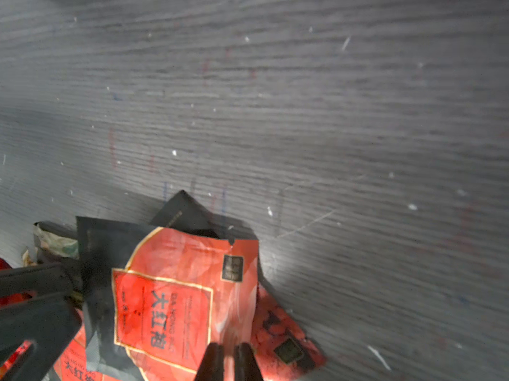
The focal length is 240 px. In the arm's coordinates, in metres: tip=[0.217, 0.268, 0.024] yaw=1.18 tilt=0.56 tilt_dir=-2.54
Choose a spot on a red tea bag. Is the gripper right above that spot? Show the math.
Red tea bag: at (169, 297)
Where the gripper would land: (237, 353)
Offset right in the image ≈ -0.029 m
Offset up in the image ≈ 0.018 m
Image right, in the arm's axes = (cos(yaw), sin(yaw)) = (cos(1.18), sin(1.18)) = (0.381, 0.925)
Image up, in the arm's axes = (-sin(yaw), cos(yaw)) = (-0.925, 0.381)
Move = offset right × image right + offset up × image up = -0.029 × (0.381, 0.925) + 0.018 × (-0.925, 0.381) = (-0.028, -0.020) m
Target = tip + move = (0.217, 0.268) + (-0.028, -0.020) = (0.189, 0.248) m
Length of the move = √((-0.028)² + (-0.020)²) = 0.034 m
Lined up (within 0.02 m)? 0.034 ≥ 0.02, so no
